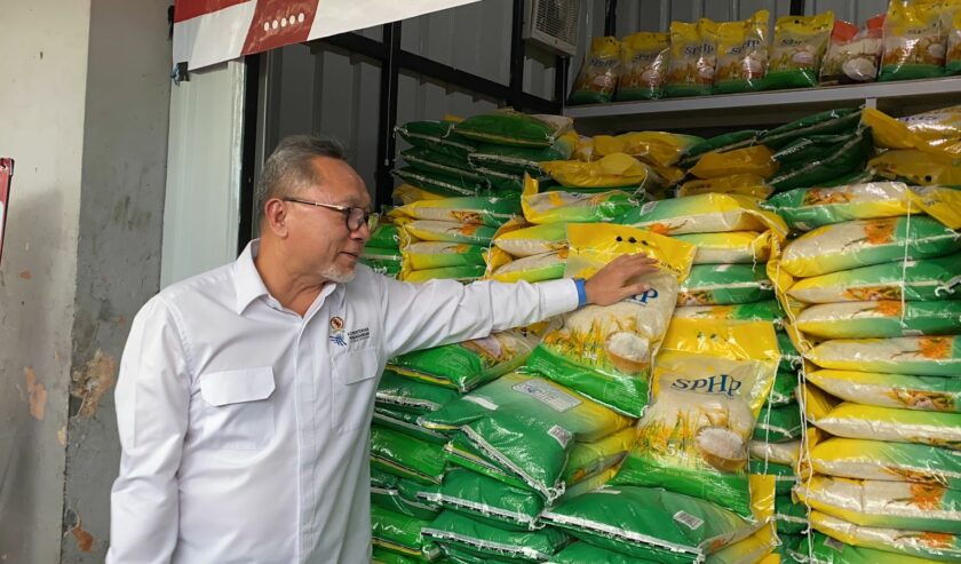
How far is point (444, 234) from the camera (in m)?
2.363
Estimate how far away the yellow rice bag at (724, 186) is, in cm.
251.8
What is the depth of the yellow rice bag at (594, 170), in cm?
235.9
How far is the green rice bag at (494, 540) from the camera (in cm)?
162.2
